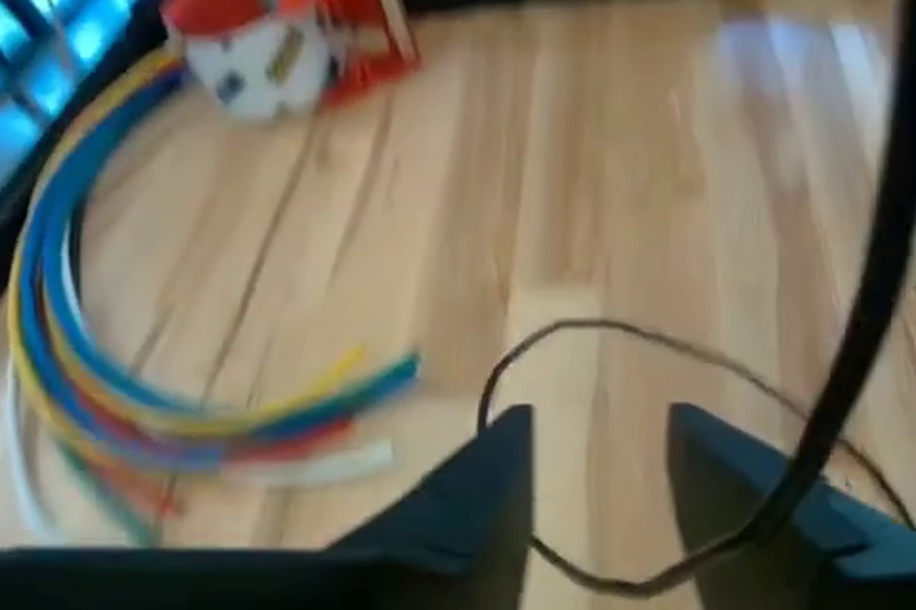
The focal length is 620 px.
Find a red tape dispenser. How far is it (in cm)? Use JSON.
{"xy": [291, 44], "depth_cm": 33.8}
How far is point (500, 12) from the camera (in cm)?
39.3
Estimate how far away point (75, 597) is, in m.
0.04
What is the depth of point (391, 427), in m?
0.24
